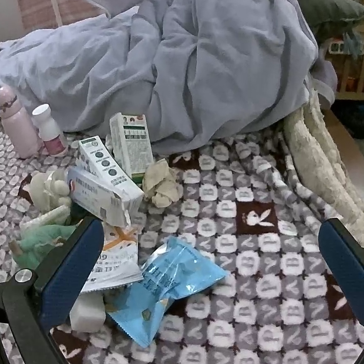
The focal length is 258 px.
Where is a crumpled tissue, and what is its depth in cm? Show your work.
Position in the image: (161, 182)
Opposite edges: (150, 165), (170, 204)
Span in the image = √((170 − 150)² + (204 − 165)²) = 44 px
Physical span ≈ 5.9 cm
Depth = focal length × physical span ÷ span in the image = 258 × 5.9 ÷ 44 = 34.6 cm
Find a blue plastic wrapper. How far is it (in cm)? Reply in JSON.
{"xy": [171, 284], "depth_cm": 21.4}
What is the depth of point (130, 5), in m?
0.478
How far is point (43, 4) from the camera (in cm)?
115.2
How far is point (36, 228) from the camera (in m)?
0.258
